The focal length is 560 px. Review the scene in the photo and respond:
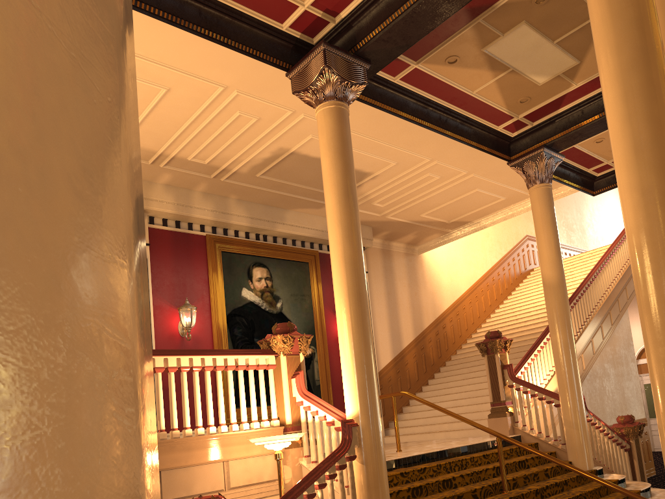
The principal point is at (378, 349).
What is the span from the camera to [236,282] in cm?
1042

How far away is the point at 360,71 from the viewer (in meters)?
6.06

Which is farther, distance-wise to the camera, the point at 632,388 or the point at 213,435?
the point at 632,388

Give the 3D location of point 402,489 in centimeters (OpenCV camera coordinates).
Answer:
(32, 158, 638)

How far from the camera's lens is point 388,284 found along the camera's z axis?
13.6 m

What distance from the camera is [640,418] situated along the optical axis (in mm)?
13207

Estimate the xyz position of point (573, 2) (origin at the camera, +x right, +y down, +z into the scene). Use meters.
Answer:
(2.06, -3.72, 6.05)

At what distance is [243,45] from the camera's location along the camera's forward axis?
5.74m

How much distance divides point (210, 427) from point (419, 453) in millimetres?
2983

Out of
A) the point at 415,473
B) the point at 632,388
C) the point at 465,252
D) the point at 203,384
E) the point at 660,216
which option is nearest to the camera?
the point at 660,216

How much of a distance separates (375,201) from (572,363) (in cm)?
509

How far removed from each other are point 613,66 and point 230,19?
407cm

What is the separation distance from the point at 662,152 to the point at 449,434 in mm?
8297

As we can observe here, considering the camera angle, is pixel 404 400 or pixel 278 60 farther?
pixel 404 400

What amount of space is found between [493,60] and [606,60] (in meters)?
4.10

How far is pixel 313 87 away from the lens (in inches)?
233

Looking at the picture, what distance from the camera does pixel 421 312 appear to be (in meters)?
14.3

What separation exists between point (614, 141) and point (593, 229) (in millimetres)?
20492

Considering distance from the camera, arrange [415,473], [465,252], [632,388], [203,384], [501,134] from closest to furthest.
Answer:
[415,473] → [501,134] → [203,384] → [632,388] → [465,252]

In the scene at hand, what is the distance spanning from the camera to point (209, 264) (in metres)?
10.1

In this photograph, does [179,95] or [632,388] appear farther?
[632,388]

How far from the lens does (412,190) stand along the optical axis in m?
10.8

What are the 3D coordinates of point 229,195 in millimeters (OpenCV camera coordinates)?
(-2669, -2762, 10074)
